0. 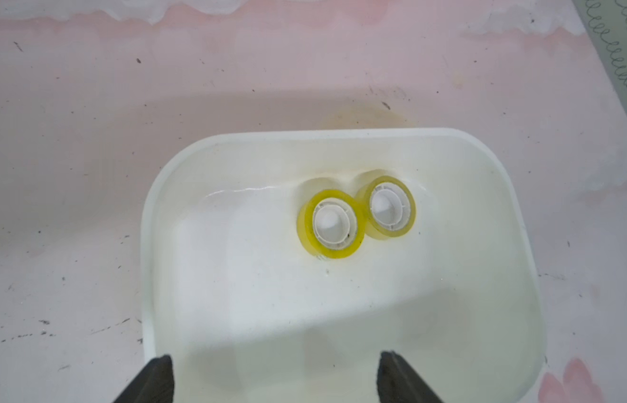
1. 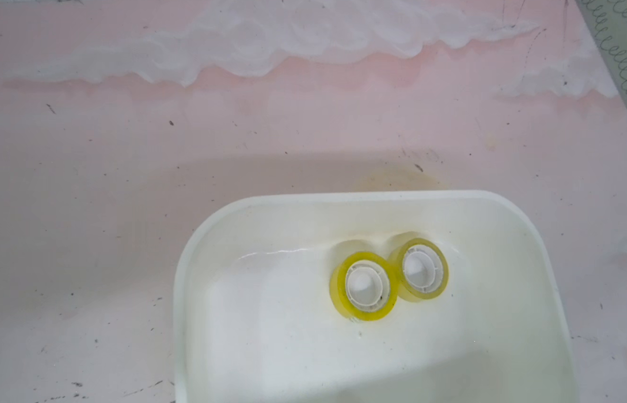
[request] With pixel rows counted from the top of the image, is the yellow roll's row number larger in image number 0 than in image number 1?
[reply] no
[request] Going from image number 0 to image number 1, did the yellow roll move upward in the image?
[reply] no
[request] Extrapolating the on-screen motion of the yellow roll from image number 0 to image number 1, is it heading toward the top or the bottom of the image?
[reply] the bottom
